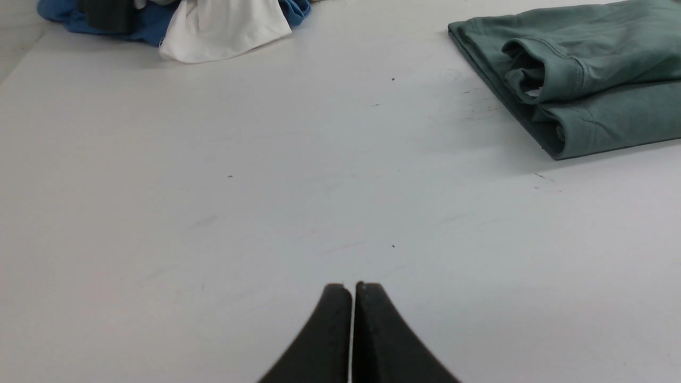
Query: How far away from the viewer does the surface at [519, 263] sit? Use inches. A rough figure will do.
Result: around 11 inches
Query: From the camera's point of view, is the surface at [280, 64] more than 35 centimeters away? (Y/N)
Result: Y
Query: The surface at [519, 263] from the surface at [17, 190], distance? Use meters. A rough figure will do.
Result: around 0.37 meters
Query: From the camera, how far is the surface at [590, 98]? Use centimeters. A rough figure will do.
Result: around 34 centimeters
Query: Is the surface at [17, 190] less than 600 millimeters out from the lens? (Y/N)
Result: Y
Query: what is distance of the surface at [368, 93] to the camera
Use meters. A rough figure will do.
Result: around 0.44 meters
